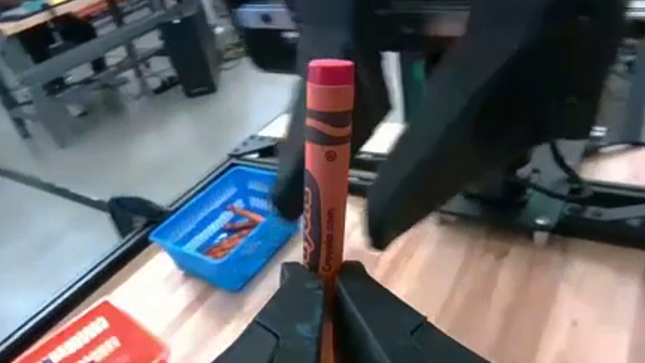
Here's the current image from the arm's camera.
between the surface at (248, 156) and the red-orange crayon at (321, 185) which is further from camera -> the surface at (248, 156)
Distance of the surface at (409, 165) from camera < 20 cm? Return a boolean. -> true
please estimate depth for the surface at (242, 205) -> 61.4 cm
What is the distance between the camera and the surface at (2, 212)? -> 268.7 cm
